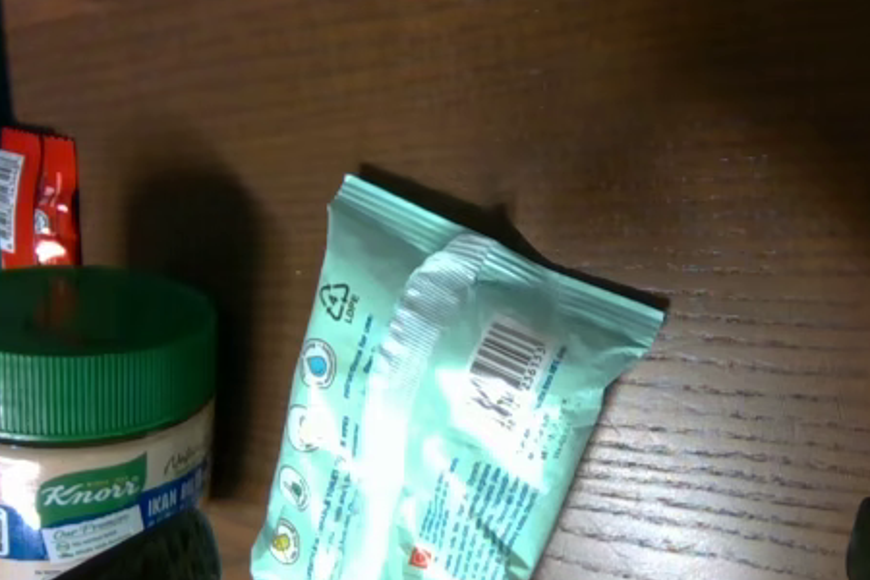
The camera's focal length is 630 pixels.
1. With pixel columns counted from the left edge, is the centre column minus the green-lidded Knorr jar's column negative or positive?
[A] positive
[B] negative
[A] positive
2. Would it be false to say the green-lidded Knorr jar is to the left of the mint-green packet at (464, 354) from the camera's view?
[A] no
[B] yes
[A] no
